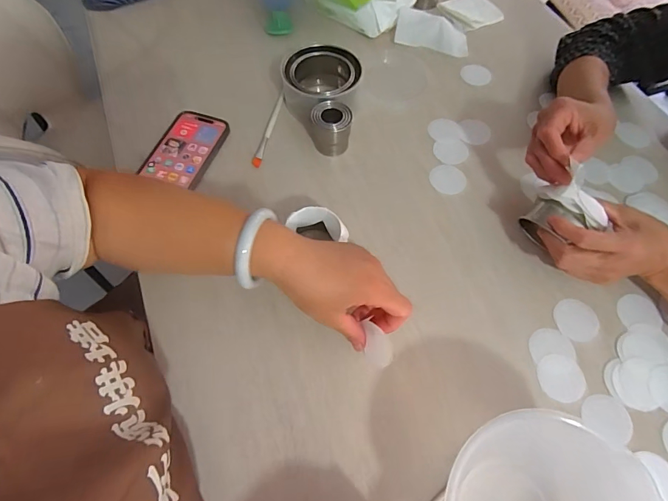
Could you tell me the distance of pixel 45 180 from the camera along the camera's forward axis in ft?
1.06

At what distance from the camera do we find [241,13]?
69.4 centimetres

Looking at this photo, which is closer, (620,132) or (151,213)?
(151,213)

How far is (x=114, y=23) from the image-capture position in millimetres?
709

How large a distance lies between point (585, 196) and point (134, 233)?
451mm

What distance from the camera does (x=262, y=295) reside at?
43.4 cm

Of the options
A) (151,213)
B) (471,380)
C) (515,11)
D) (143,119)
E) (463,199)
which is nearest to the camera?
(151,213)

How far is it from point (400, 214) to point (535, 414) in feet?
0.90

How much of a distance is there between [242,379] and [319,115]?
338mm

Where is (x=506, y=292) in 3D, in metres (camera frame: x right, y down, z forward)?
(0.201, 0.049, 0.456)

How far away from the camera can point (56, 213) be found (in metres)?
0.32

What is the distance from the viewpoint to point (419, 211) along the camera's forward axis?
505mm

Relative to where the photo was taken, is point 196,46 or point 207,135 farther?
point 196,46

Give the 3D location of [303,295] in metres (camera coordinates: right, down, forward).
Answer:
(-0.028, 0.040, 0.353)

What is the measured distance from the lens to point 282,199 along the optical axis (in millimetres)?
506

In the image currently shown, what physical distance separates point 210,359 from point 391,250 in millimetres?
242

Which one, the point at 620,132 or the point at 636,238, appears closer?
the point at 636,238

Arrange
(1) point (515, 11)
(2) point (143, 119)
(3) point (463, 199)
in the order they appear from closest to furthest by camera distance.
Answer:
(3) point (463, 199), (2) point (143, 119), (1) point (515, 11)

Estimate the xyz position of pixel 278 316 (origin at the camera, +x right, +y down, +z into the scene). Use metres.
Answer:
(-0.061, 0.072, 0.429)

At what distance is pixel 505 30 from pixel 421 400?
26.52 inches

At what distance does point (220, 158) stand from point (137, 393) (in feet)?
1.05

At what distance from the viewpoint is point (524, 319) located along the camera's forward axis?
438 millimetres

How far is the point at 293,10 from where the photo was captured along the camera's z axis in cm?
66.0
